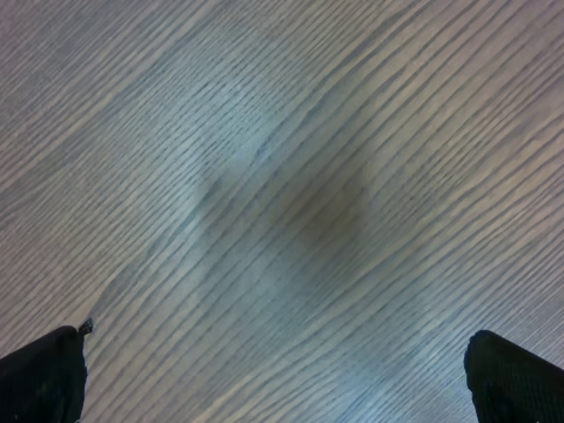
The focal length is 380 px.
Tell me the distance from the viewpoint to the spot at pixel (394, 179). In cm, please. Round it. 27 centimetres or so.
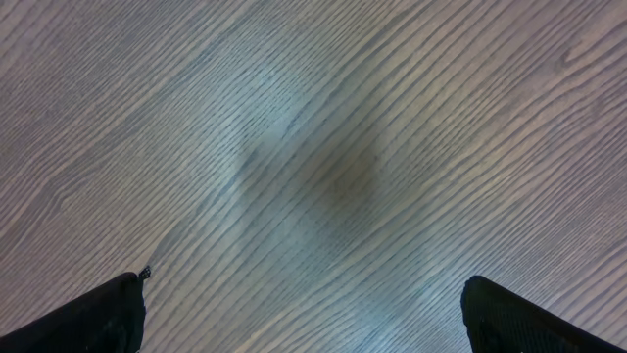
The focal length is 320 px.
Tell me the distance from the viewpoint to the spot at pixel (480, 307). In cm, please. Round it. 9 centimetres or so.
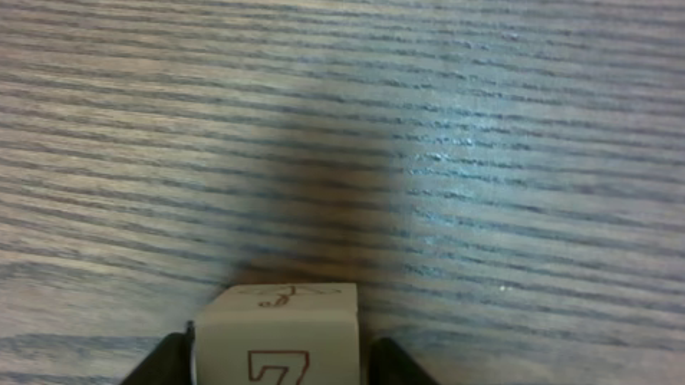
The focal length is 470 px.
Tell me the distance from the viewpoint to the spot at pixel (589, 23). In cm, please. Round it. 11 centimetres or so.
